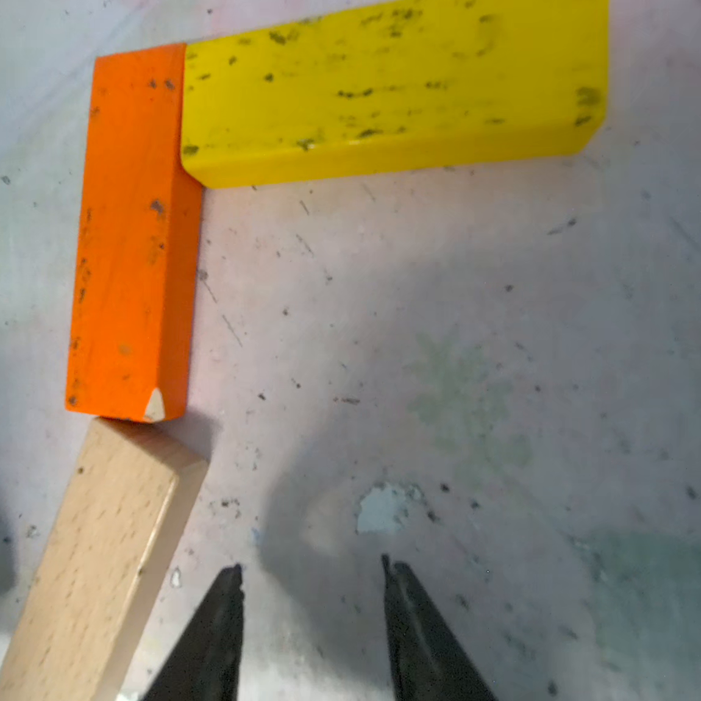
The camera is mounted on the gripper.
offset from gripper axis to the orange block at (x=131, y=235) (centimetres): 4.5 to the left; 6.5 up
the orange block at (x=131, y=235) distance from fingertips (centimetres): 9.0
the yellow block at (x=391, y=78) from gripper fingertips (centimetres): 10.6
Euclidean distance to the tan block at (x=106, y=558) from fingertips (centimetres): 5.2
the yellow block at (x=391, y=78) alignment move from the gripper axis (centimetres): 1.7 to the right; 9.7 up
